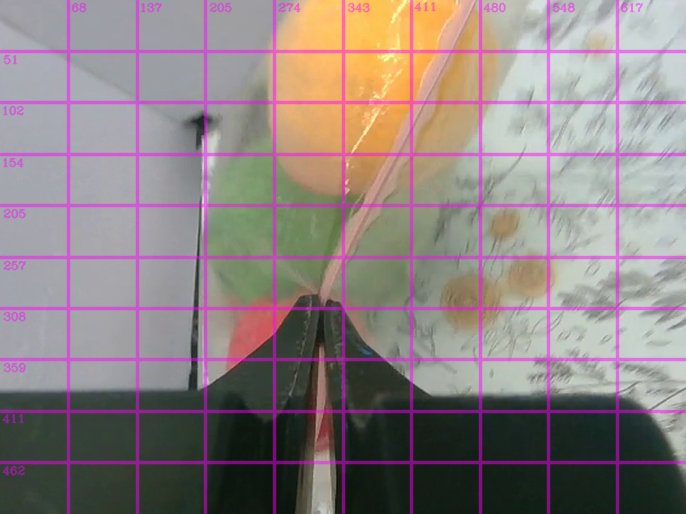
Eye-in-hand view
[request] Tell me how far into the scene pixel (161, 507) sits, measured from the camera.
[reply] 28 mm
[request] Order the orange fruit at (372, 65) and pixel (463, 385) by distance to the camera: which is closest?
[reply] the orange fruit at (372, 65)
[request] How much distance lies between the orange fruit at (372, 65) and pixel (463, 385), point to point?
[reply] 222 mm
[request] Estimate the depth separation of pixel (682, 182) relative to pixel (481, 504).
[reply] 241 mm
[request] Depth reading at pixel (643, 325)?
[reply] 262 mm
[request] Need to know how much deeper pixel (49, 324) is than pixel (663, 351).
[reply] 114 mm
